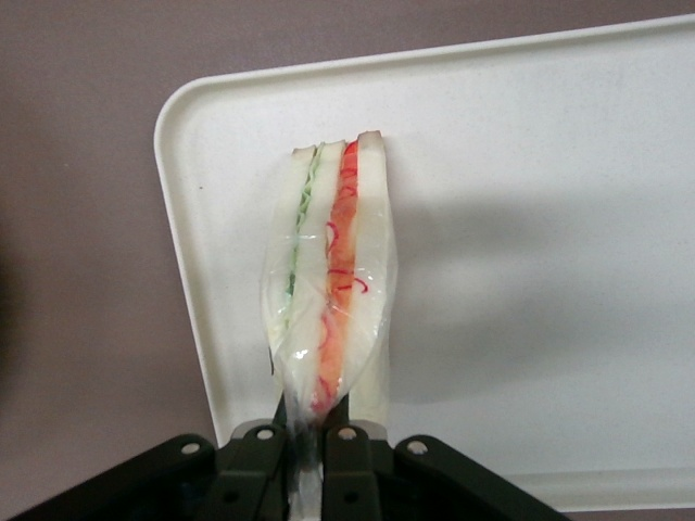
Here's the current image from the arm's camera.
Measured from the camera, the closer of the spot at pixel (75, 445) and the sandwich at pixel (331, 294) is the sandwich at pixel (331, 294).
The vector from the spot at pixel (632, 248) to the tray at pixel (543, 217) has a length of five centimetres.
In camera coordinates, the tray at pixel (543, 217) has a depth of twenty-two centimetres.
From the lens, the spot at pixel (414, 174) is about twenty-two centimetres away.
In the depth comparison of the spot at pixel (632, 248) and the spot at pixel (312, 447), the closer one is the spot at pixel (312, 447).
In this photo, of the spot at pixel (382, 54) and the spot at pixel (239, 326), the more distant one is the spot at pixel (239, 326).
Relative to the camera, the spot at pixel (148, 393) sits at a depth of twenty-seven centimetres.
